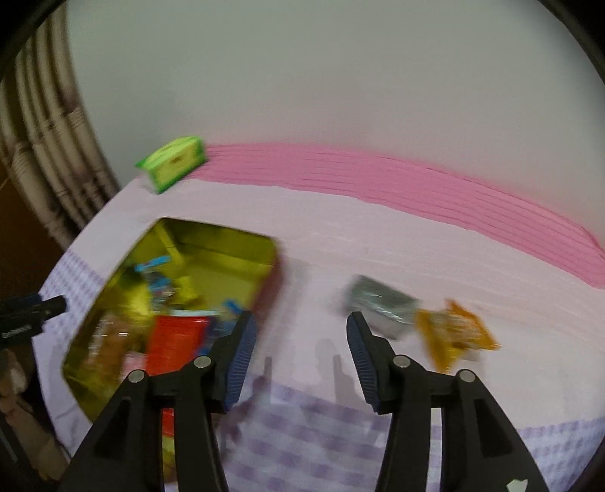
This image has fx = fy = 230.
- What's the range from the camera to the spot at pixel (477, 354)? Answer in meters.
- In camera coordinates, the spot at pixel (477, 354) has a depth of 0.150 m.
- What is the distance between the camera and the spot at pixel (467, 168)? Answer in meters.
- The distance from the camera to the spot at pixel (467, 168) is 0.305 m.
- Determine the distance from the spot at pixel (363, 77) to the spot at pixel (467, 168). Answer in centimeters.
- Taking depth into account, the spot at pixel (363, 77) and the spot at pixel (467, 168) are 23.1 cm apart.
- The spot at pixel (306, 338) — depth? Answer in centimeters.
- From the viewpoint of this photo, the spot at pixel (306, 338) is 18.8 cm away.
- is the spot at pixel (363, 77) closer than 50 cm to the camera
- Yes.
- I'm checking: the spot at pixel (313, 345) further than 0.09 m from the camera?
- Yes.
